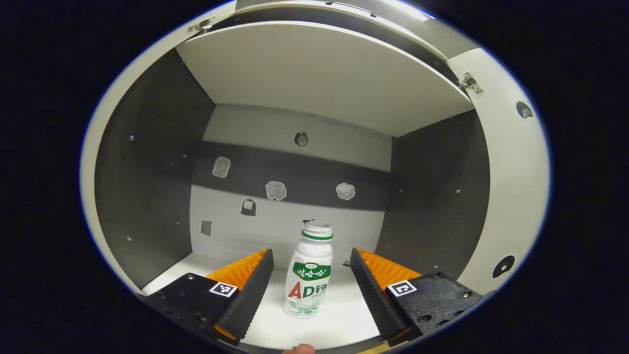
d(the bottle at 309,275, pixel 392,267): 104 millimetres
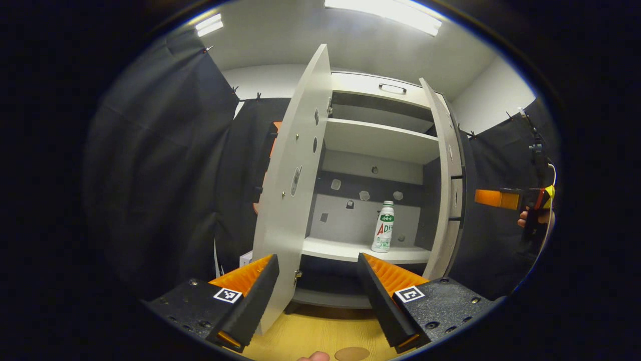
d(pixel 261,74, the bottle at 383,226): 1890 millimetres
